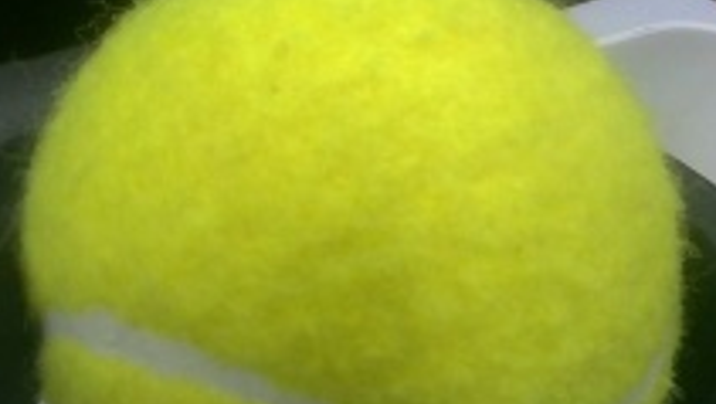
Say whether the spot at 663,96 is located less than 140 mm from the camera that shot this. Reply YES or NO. NO
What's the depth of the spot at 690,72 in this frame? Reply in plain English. 218 mm or so.
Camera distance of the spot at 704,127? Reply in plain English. 225 mm or so.
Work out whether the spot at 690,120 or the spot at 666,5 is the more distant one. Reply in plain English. The spot at 666,5, it's more distant.
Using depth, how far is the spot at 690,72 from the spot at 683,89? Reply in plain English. 6 mm or so.
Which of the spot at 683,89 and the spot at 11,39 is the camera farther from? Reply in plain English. The spot at 11,39 is the farther one.
